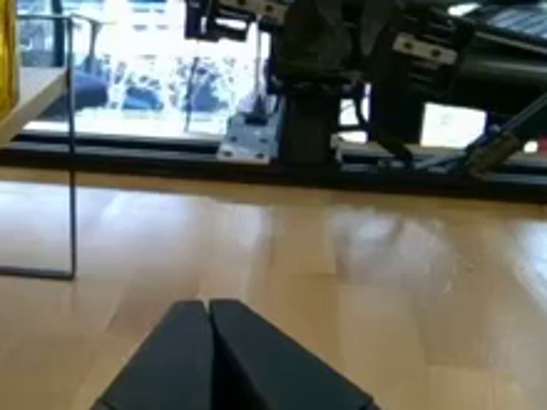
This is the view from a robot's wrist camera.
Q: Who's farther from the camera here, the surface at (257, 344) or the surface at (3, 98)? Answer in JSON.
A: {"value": "surface at (3, 98)"}
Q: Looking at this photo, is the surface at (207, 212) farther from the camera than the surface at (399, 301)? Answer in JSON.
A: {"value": true}
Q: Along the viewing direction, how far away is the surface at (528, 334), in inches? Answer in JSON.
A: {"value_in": 21.0}
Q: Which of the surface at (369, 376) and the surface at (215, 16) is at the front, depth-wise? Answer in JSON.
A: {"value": "surface at (369, 376)"}
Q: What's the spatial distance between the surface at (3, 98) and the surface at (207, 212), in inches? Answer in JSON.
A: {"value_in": 13.0}
